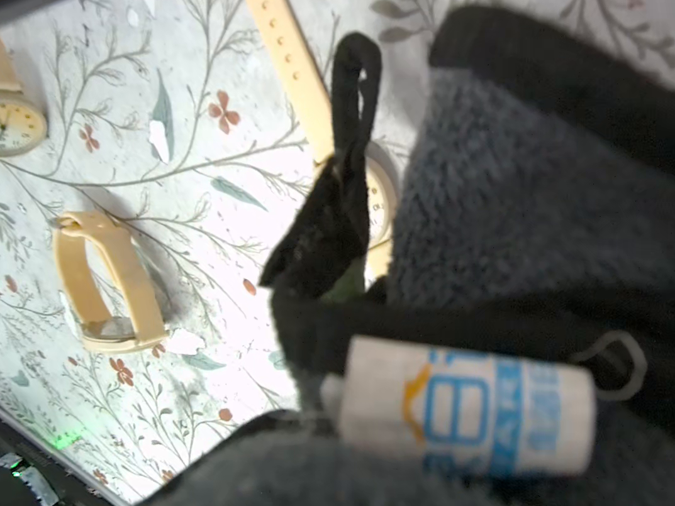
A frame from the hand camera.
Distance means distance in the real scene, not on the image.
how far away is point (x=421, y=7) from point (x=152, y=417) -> Close to 10.7 inches.
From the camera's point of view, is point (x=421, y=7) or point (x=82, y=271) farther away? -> Point (x=82, y=271) is the more distant one.
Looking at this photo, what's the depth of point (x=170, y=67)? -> It's 7.5 inches away.
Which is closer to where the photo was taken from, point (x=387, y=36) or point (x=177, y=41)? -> Going with point (x=387, y=36).
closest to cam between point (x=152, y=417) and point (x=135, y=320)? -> Pretty sure it's point (x=135, y=320).
